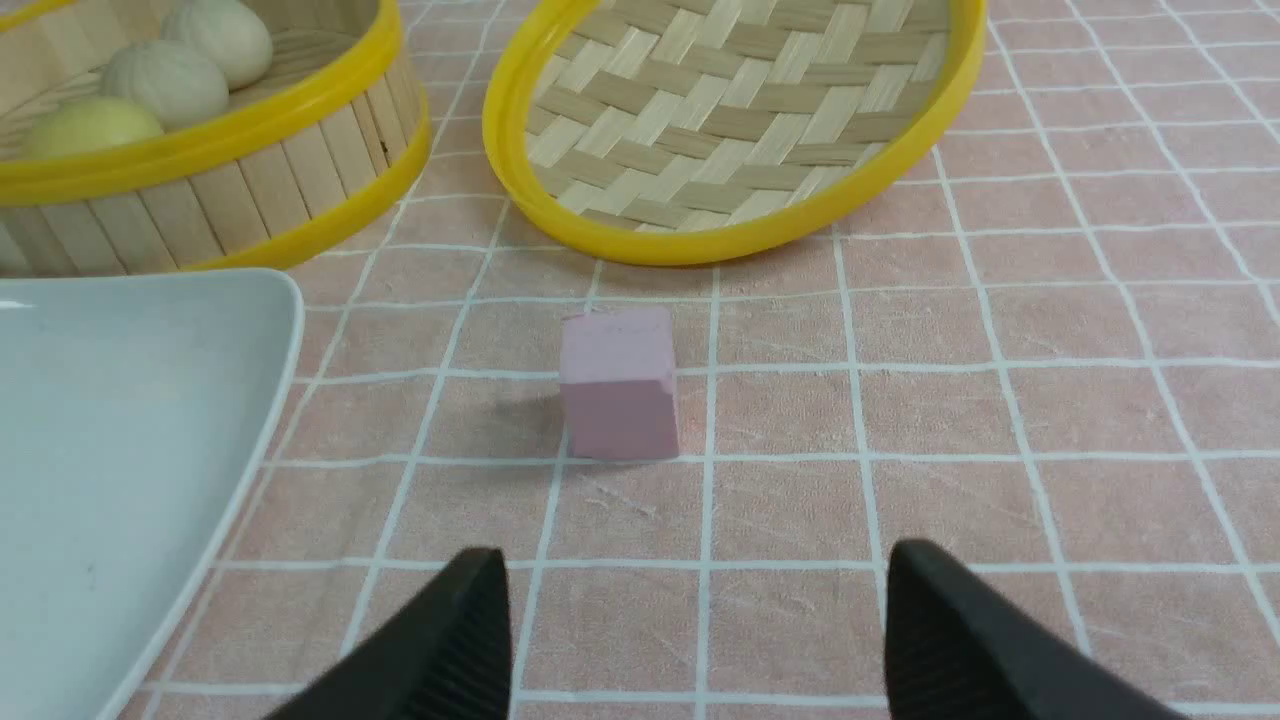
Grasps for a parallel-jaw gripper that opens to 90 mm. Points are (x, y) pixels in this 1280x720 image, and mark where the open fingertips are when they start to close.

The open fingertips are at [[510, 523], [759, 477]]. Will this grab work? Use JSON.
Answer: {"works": false, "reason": "misses"}

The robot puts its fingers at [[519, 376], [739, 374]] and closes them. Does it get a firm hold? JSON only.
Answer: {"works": true}

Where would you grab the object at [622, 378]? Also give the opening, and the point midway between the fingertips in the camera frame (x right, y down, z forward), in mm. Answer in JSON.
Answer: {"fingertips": [[539, 413], [711, 400]], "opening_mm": 56, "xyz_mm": [-11, 10, 292]}

